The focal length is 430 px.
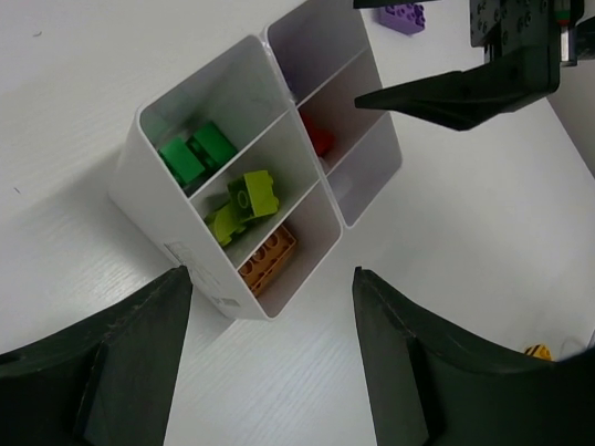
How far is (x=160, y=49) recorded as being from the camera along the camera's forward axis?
1.184 feet

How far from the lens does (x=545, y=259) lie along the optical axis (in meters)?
0.58

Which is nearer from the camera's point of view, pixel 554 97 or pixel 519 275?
pixel 519 275

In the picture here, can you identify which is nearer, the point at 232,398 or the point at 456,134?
the point at 232,398

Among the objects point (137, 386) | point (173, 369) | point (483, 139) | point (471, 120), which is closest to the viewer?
point (137, 386)

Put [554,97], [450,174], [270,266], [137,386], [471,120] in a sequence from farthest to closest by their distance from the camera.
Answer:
[554,97], [450,174], [270,266], [471,120], [137,386]

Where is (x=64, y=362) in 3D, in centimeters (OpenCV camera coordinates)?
(-3.8, 2.3, 7.0)

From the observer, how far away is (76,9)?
33.2 cm

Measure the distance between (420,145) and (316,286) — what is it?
21.9cm

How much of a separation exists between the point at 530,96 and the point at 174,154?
8.93 inches

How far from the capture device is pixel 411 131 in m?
0.50

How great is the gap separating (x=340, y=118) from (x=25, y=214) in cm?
25.8

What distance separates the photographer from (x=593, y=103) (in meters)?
0.68

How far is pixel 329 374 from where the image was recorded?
37.8 cm

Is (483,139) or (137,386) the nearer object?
(137,386)

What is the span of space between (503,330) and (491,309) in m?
0.03

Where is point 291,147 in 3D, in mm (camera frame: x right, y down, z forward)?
(-4, -51, 297)

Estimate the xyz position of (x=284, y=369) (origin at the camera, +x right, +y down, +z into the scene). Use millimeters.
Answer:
(-11, 121, 359)

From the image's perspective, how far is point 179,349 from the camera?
0.14 m

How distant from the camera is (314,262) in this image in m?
0.32

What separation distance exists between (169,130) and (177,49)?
98 millimetres

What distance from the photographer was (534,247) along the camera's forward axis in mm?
571

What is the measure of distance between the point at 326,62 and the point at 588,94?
53.7cm
